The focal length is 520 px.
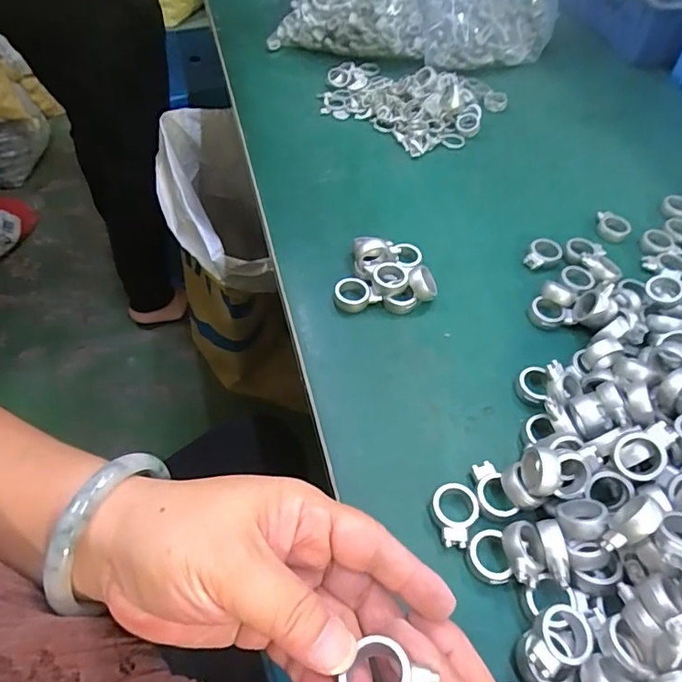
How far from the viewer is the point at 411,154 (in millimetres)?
504

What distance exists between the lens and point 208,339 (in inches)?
38.79

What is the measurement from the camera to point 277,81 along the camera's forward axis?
57.8 cm

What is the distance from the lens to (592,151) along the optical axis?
528 mm

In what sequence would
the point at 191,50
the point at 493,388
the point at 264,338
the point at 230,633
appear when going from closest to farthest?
1. the point at 230,633
2. the point at 493,388
3. the point at 264,338
4. the point at 191,50

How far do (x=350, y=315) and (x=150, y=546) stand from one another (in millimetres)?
227

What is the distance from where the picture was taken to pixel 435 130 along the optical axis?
20.39 inches

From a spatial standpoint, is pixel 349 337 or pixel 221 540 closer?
pixel 221 540

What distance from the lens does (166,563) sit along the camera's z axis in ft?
0.587

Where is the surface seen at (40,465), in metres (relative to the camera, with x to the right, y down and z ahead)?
(-0.132, 0.055, 0.230)

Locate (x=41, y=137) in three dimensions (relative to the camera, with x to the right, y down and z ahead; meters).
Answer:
(-0.879, -0.596, 1.549)

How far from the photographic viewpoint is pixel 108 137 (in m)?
1.093

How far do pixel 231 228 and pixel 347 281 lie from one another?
0.729 m

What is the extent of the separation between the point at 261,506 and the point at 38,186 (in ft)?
5.775

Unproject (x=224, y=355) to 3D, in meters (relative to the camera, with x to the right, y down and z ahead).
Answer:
(-0.218, 0.028, 0.978)

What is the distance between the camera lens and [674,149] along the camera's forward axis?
1.761 ft

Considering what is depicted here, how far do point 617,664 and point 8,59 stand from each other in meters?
1.970

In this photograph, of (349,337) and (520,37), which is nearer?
(349,337)

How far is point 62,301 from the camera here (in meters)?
1.307

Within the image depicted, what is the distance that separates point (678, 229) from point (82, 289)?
128.8 cm

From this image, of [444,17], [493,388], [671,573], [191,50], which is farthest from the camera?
[191,50]

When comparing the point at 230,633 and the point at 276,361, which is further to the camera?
the point at 276,361

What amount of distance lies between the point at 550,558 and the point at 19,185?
1.803m
